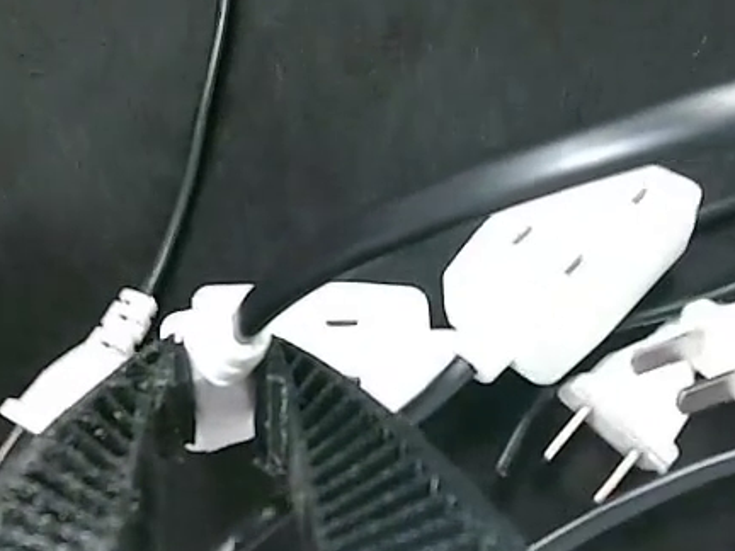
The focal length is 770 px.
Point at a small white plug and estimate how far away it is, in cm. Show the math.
Pixel: (626, 402)
Endpoints: (598, 364), (653, 470)
Size in pixels = √((653 - 598)² + (470 - 364)²) = 119 px
Real size ≈ 2.3 cm
Distance from the camera = focal length · real size / size in pixels = 770 · 2.3 / 119 = 14.9 cm
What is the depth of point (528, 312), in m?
0.15
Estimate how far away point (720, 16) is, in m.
0.18
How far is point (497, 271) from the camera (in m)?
0.15
